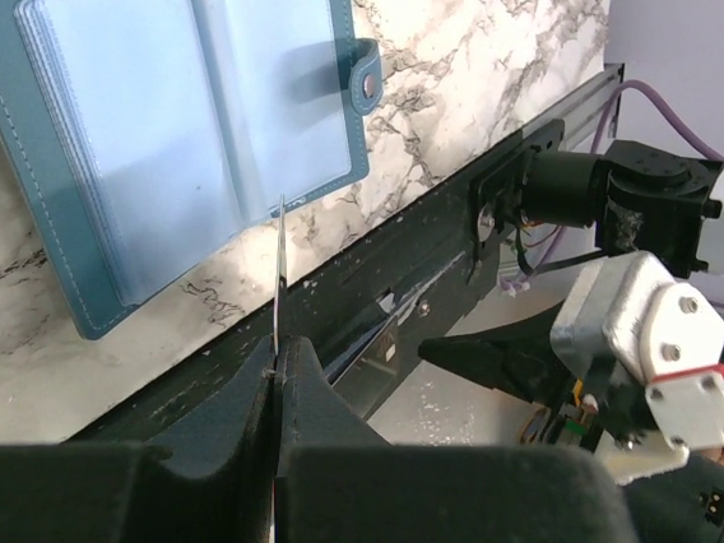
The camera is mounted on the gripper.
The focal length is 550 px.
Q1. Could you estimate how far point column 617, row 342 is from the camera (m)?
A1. 0.172 m.

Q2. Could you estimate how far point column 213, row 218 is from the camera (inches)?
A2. 8.0 in.

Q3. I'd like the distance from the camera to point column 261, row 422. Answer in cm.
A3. 8.7 cm.

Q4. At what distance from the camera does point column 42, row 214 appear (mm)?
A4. 148 mm.

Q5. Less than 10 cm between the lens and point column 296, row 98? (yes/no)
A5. No.

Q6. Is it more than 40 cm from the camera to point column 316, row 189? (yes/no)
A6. No.

